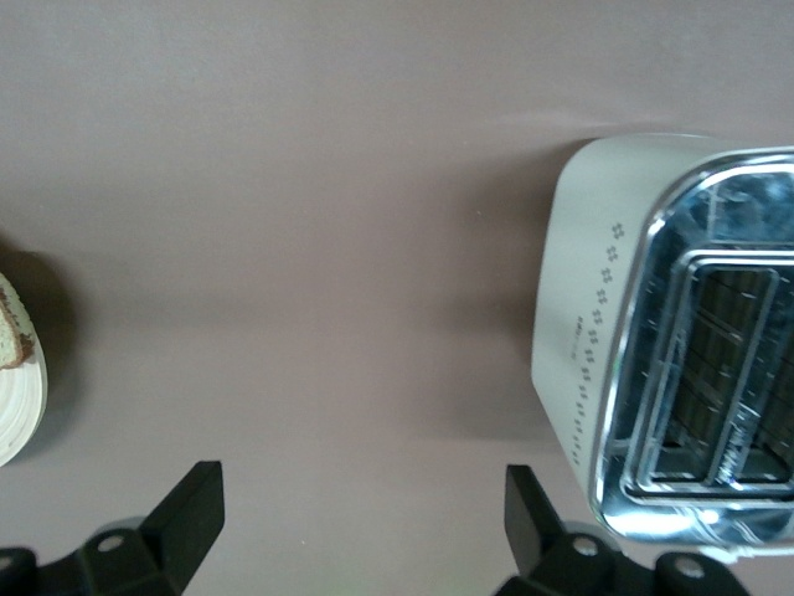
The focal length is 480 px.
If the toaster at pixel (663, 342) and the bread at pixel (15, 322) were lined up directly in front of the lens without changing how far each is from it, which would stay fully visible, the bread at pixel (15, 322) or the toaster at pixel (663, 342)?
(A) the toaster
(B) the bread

A

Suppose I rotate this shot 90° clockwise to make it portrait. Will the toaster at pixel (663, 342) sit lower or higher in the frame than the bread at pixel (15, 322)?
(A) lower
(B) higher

A

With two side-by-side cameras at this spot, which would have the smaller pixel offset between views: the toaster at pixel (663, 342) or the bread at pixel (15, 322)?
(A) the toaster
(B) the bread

B

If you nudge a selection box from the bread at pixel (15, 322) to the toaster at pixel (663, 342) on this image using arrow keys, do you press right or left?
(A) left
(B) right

B

